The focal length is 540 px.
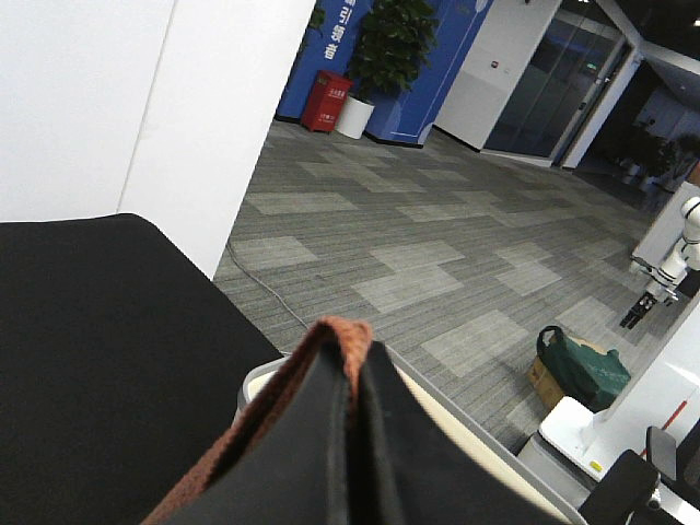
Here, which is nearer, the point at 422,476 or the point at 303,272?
the point at 422,476

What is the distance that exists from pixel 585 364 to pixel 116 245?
85.26 inches

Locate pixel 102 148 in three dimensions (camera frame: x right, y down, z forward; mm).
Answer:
(-484, -178, 1072)

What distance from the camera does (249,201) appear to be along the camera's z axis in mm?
3215

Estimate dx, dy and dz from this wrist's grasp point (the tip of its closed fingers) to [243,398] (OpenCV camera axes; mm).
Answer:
(-106, 131, 430)

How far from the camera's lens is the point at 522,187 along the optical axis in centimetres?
643.9

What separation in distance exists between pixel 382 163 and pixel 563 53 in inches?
137.72

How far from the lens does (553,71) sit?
278.11 inches

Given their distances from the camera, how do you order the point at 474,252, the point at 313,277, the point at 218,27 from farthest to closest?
the point at 474,252 > the point at 313,277 > the point at 218,27

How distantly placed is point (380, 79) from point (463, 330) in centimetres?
321.9

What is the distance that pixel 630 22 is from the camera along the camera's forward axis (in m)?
7.156

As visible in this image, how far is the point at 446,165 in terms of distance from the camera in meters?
6.030

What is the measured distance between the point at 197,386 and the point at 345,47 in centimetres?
475.3

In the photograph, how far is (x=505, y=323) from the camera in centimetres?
314.4

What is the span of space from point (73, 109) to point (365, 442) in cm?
105.8

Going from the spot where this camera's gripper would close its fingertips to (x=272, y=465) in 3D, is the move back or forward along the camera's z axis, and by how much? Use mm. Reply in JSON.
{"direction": "back", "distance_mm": 49}

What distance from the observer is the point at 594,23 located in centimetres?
693.4

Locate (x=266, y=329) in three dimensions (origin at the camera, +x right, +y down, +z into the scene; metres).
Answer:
(-0.331, 0.371, 2.190)

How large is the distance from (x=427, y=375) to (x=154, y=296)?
5.327 ft

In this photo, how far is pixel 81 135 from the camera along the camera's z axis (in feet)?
3.354

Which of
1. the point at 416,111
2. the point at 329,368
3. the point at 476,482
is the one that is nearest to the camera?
the point at 476,482

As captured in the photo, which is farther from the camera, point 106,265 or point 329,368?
point 106,265

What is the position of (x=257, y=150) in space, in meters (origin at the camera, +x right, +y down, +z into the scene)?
(-0.245, -0.239, 1.464)

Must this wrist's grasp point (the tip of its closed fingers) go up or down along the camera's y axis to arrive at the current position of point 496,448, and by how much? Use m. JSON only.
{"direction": "down", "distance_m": 0.222}

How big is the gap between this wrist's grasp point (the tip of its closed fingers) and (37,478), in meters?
0.635

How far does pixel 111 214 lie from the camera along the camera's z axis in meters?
1.171
